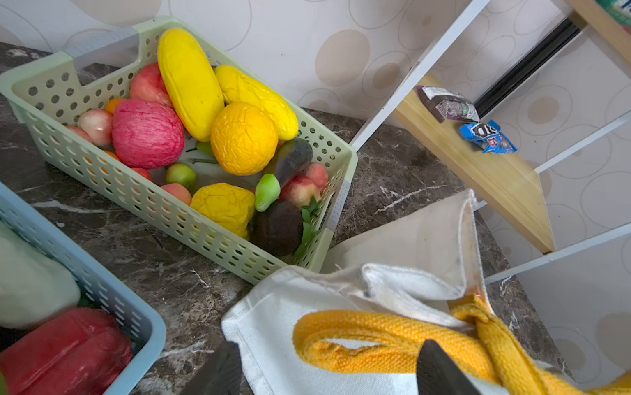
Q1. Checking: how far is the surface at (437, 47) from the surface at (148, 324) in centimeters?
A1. 34.1 cm

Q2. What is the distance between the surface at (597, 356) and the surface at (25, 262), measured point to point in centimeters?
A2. 86.4 cm

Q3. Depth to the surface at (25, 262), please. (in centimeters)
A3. 18.9 cm

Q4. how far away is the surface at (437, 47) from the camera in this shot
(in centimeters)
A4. 28.2 cm

